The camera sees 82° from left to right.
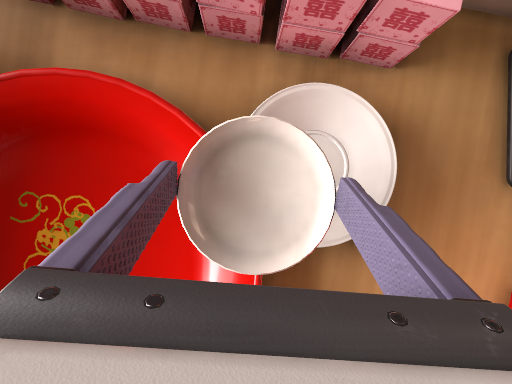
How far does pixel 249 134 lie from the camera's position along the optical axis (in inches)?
8.48

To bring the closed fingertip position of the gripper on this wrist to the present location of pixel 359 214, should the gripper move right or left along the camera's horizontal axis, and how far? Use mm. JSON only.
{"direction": "right", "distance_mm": 56}

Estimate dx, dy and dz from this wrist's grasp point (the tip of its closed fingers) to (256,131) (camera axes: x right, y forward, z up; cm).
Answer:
(-0.1, 0.6, 3.9)

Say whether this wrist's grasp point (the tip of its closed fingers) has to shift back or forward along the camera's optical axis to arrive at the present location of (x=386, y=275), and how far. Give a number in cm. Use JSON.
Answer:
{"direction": "back", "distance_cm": 7.8}

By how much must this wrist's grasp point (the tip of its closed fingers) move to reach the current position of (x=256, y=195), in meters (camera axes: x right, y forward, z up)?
(-0.001, 0.010, -0.007)

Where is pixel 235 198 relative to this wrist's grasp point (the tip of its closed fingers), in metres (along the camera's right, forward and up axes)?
(-0.017, 0.010, -0.010)

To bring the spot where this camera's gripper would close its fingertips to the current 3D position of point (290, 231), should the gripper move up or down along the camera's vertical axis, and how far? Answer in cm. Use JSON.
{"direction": "down", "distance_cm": 3.4}

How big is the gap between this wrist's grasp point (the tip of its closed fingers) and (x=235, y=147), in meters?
0.033

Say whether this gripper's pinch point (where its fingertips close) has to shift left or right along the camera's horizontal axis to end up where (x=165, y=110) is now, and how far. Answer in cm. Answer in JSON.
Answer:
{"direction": "left", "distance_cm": 8.1}

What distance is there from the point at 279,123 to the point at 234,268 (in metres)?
0.106

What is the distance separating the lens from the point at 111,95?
0.848ft

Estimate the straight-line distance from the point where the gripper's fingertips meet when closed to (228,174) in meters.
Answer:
0.025

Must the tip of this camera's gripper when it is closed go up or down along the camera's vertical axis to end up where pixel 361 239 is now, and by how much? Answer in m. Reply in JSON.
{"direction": "down", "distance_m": 0.031}

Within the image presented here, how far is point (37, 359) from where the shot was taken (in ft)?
0.174

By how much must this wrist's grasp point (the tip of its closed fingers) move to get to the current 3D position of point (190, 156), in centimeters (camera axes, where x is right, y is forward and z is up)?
(-4.7, -0.4, 2.0)

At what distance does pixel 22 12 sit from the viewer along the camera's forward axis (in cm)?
28.9

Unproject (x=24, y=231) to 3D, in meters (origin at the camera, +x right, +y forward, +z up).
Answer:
(-0.229, 0.294, -0.039)

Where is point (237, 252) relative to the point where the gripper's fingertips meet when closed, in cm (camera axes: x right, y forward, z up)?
(-1.5, 1.0, -4.9)

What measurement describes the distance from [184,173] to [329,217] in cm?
10.6

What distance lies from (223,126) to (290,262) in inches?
4.19
